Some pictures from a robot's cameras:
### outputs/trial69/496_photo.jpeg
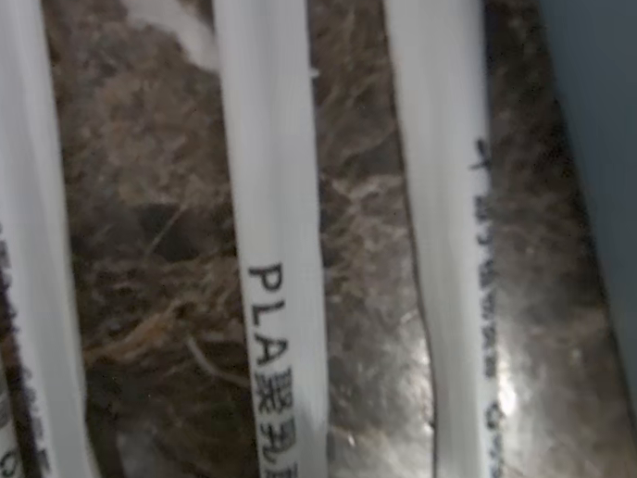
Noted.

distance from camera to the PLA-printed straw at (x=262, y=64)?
Roughly 8.3 cm.
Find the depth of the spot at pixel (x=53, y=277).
Roughly 8.9 cm.
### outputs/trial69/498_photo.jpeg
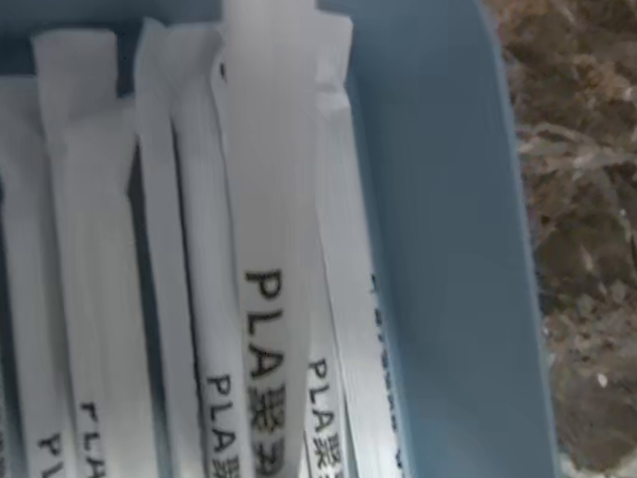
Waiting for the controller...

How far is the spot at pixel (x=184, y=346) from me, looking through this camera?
Roughly 12.6 cm.
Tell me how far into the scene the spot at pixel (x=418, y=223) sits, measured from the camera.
Roughly 13.1 cm.
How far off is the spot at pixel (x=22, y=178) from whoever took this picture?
Roughly 11.2 cm.
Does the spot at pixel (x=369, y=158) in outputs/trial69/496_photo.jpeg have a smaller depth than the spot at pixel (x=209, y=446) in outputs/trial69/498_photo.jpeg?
Yes.
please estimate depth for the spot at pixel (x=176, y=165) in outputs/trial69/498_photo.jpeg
Roughly 12.3 cm.
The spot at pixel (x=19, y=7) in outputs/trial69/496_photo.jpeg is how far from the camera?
Roughly 7.7 cm.
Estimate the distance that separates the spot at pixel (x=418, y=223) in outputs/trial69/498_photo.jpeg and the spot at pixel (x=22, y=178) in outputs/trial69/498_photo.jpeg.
Roughly 7.9 cm.
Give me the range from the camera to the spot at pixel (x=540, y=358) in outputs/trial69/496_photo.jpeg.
Roughly 10.2 cm.
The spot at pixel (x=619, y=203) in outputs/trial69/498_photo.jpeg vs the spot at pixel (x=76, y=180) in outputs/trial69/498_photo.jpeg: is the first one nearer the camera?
No.
